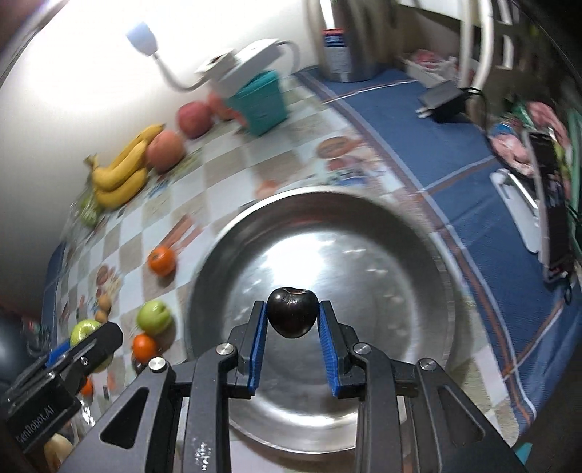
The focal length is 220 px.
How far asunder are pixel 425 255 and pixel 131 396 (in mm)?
202

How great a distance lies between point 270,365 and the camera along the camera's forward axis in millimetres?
185

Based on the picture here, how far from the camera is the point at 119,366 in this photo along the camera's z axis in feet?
0.740

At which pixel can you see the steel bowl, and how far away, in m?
(327, 193), 0.201 m

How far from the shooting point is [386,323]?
0.172 meters

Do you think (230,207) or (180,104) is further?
(180,104)

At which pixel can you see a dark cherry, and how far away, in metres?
[291,315], 0.108 metres

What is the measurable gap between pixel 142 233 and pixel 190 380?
0.326 metres

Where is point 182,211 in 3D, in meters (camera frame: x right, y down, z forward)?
(-0.155, -0.056, 0.292)

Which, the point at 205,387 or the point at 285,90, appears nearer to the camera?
the point at 205,387

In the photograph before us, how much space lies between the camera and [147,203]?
13.06 inches

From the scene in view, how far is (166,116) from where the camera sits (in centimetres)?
37.4

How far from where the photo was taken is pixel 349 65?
29.7 cm

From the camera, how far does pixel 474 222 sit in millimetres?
178

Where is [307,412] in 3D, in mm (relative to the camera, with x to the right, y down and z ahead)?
(15, 141, 157)

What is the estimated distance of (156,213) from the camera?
312mm

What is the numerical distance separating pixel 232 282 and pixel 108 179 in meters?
0.367

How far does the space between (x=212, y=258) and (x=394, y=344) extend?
0.186 metres

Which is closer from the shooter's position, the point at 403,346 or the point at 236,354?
the point at 236,354
